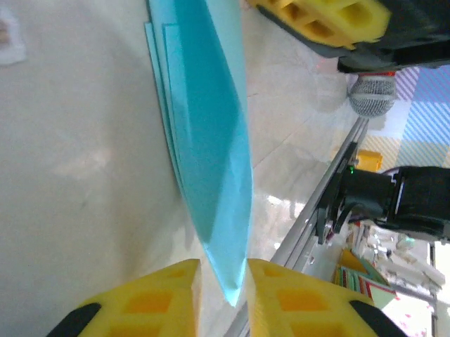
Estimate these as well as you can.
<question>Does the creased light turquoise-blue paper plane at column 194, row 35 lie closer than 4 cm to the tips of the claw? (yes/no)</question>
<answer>no</answer>
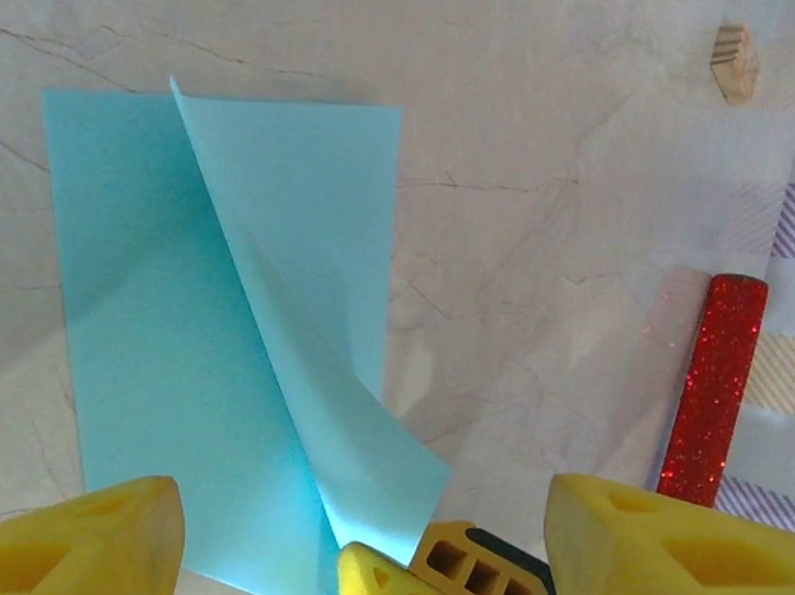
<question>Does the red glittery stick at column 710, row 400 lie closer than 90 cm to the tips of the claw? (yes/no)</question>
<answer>yes</answer>
